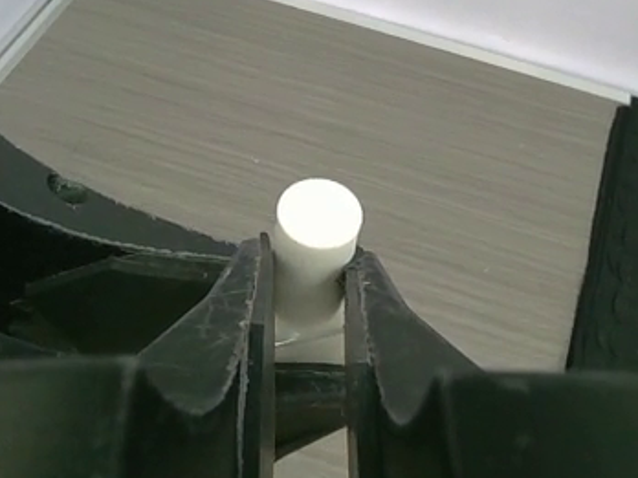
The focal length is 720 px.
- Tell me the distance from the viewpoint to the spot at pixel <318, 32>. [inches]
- Approximately 31.1 inches.
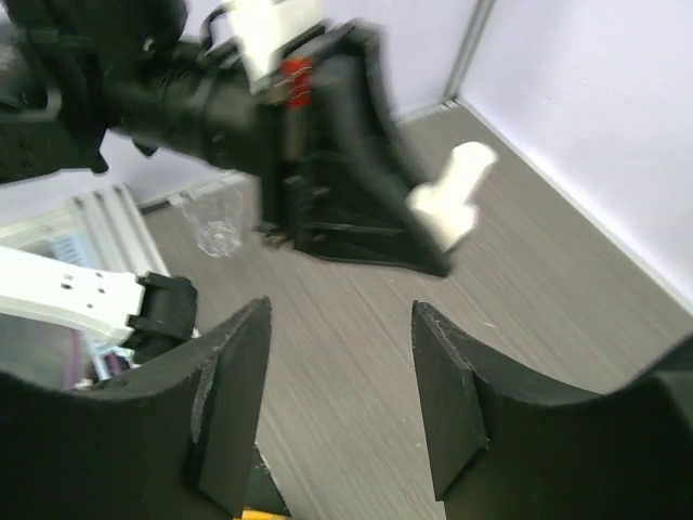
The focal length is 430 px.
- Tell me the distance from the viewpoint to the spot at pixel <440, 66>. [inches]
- Approximately 34.2 inches.
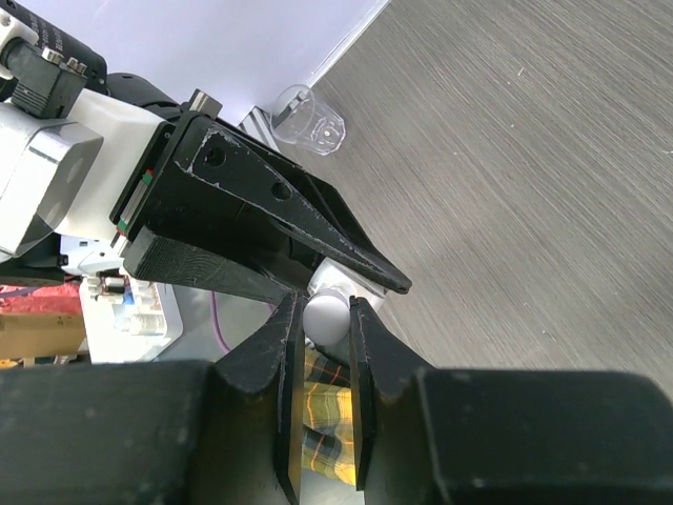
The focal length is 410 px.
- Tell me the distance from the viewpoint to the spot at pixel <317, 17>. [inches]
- Approximately 26.0 inches.
